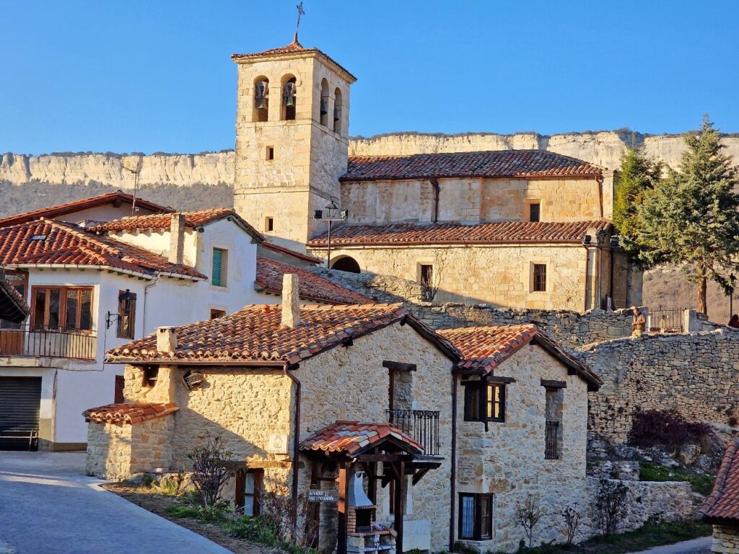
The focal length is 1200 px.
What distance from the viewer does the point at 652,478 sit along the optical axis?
3250cm

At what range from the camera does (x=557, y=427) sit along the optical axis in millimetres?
29141

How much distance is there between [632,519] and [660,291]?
5059 centimetres

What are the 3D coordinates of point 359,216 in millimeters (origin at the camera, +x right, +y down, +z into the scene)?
(-401, -2478, 49344)

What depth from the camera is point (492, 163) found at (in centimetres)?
4859

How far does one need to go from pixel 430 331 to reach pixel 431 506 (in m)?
3.71

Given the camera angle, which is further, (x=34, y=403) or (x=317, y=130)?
(x=317, y=130)

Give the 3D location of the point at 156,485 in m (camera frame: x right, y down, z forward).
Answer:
(-3.87, 3.81, 21.86)

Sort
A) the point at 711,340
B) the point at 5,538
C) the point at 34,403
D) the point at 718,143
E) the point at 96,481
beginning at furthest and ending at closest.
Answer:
the point at 718,143
the point at 711,340
the point at 34,403
the point at 96,481
the point at 5,538

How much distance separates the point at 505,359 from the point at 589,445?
8498 millimetres

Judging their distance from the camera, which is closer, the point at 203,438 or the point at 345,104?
the point at 203,438

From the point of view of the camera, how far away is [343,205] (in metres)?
49.8

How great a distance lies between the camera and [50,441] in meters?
29.4

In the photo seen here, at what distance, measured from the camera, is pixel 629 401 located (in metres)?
35.4

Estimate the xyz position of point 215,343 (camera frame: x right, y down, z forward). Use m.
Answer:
(-3.01, 1.29, 23.42)

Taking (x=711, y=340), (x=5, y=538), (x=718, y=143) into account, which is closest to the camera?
(x=5, y=538)

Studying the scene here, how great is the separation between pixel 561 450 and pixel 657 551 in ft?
10.6

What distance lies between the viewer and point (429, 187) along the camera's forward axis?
4772cm

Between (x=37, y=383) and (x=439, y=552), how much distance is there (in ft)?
37.7

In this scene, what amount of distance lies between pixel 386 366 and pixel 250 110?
90.6 ft

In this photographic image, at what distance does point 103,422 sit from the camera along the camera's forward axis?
22.7 meters

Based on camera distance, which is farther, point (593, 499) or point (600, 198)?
point (600, 198)

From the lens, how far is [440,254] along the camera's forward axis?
149ft
